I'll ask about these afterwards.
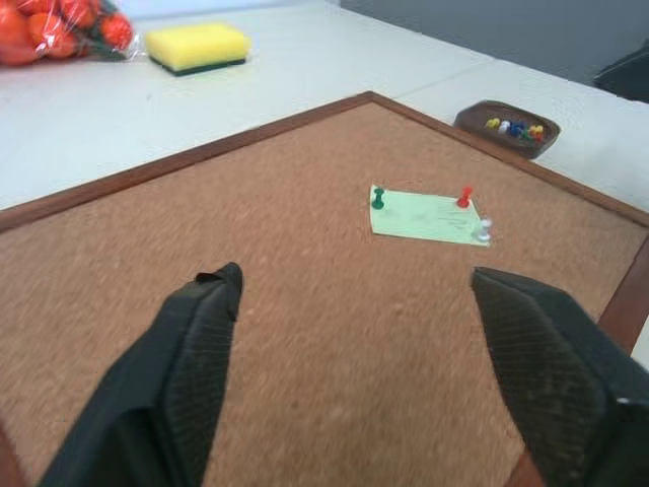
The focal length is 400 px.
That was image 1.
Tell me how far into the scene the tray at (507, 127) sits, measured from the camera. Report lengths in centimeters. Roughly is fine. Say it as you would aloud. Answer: thirty-nine centimetres
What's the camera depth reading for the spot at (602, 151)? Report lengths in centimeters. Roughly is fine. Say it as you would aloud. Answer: forty centimetres
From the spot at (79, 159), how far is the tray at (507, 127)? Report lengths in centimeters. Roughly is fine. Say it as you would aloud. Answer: thirty-eight centimetres
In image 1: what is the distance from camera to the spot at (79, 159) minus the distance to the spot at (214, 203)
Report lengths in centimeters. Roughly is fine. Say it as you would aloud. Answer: four centimetres
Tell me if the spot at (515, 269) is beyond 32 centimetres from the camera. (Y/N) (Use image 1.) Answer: N
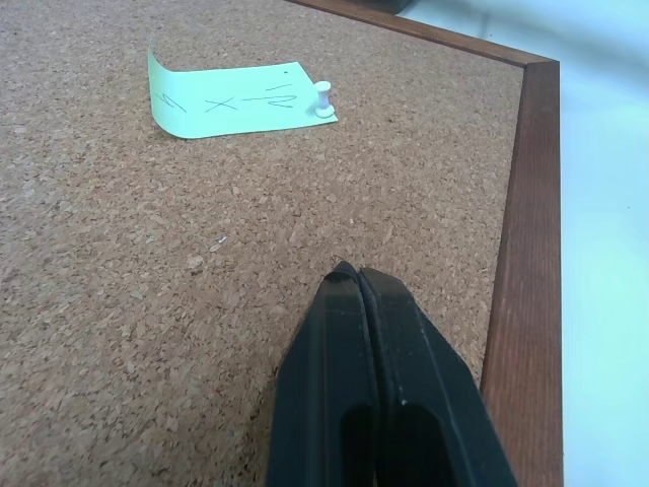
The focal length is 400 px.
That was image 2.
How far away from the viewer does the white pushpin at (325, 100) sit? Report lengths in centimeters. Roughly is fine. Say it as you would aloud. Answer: sixteen centimetres
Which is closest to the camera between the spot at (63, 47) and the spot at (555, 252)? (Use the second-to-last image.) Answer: the spot at (555, 252)
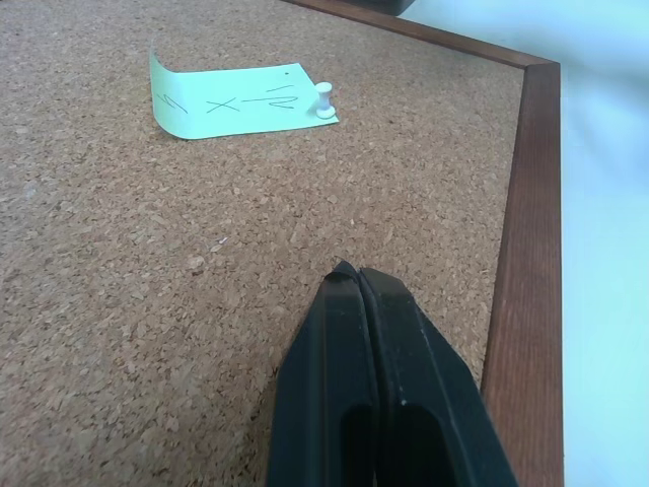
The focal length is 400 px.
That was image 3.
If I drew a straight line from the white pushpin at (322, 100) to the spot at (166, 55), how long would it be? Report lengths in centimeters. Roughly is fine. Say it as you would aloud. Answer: eight centimetres
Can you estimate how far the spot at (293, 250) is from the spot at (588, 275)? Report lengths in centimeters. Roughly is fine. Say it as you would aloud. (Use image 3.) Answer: nine centimetres
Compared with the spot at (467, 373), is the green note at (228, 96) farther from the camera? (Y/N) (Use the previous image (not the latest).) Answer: Y
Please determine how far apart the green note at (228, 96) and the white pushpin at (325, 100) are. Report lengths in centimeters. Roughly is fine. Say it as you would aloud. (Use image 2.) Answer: four centimetres
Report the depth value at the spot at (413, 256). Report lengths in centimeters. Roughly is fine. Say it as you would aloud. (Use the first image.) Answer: twenty-three centimetres
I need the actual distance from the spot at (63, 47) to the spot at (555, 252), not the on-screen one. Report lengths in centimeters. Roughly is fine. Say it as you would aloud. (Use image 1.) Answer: forty-nine centimetres
